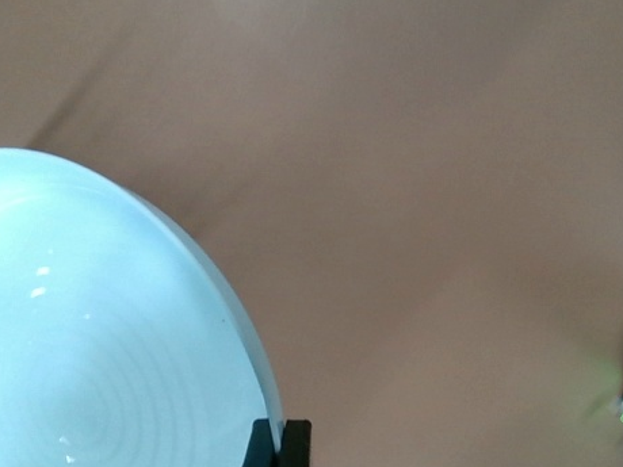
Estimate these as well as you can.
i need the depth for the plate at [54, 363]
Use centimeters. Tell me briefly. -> Estimated at 16.8 cm.
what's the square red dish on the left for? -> the dish on the left is actually round and pale blue, not square and red.
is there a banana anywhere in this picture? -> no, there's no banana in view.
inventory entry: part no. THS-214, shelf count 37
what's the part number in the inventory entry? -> the part number is THS-214.
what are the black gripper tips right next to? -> the rim of the round dish
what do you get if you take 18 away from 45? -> 45 minus 18 is 27.
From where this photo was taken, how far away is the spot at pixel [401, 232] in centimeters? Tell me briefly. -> It's 55.0 cm away.
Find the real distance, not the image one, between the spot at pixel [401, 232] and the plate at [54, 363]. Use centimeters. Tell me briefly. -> approx 42.4 cm
